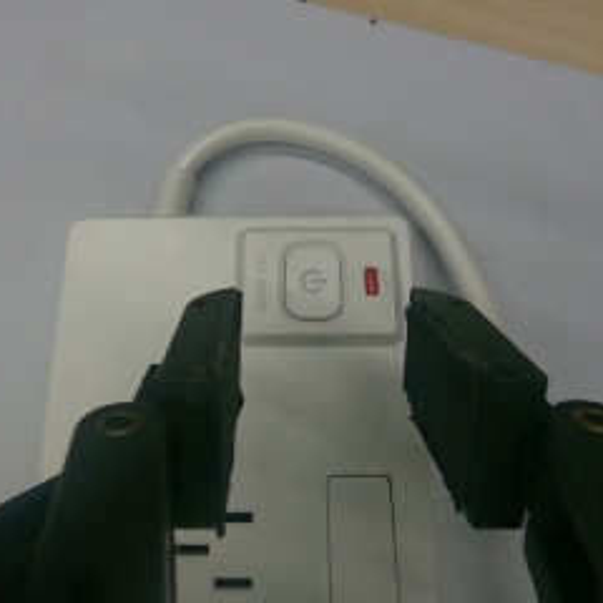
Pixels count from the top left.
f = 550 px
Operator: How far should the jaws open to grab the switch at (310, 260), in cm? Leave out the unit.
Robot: 1.3
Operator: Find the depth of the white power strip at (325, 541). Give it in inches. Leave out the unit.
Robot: 4.4
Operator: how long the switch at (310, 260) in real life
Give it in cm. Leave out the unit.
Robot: 1.8
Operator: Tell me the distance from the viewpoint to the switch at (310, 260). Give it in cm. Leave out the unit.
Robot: 12.8
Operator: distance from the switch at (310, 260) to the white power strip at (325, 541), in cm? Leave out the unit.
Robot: 6.1
